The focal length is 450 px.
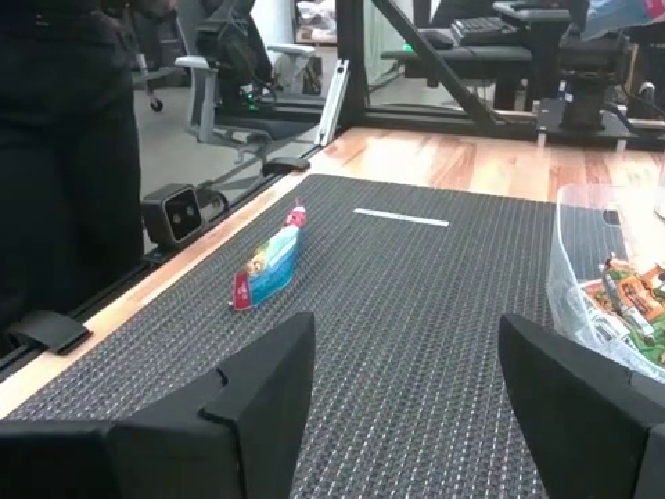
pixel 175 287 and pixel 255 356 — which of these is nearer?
pixel 255 356

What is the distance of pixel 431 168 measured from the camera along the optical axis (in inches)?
23.31

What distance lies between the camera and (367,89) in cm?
74.8

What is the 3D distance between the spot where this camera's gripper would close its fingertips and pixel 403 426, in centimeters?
16.4

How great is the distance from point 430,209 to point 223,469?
45.0 centimetres

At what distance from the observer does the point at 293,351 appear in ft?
0.275

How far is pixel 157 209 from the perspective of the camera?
1.330ft

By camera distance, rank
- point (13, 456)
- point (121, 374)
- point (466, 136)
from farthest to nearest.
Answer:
point (466, 136) → point (121, 374) → point (13, 456)

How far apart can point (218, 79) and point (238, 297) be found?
63.2cm

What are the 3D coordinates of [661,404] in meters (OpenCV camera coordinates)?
(0.047, 0.022, 0.060)

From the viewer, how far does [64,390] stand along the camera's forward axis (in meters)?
0.290

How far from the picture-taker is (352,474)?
8.94 inches

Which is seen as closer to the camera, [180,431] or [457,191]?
[180,431]

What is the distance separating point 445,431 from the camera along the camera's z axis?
9.64 inches

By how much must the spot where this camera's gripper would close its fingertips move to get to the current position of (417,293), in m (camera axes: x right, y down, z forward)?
(0.049, 0.015, 0.247)

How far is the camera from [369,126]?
0.765 meters

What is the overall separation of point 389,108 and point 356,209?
0.350m

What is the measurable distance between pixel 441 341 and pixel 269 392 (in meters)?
0.253

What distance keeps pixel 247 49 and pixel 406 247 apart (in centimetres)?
56.4

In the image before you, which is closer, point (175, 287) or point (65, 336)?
point (65, 336)

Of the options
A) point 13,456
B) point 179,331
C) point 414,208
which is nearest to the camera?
point 13,456

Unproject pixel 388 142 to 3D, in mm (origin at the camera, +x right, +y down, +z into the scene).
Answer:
(88, -166, 694)

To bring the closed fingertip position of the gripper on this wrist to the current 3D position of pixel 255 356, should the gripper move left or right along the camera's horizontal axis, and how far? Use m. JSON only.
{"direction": "left", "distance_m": 0.033}

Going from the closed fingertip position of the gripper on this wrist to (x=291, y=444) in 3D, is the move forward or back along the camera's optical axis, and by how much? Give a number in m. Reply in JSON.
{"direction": "back", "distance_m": 0.022}

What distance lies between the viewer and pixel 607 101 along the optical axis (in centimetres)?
62.5

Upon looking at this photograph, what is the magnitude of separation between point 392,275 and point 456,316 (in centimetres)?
7.1

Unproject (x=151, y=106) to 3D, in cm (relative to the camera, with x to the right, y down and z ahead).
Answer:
(-158.5, -126.4, 410.4)
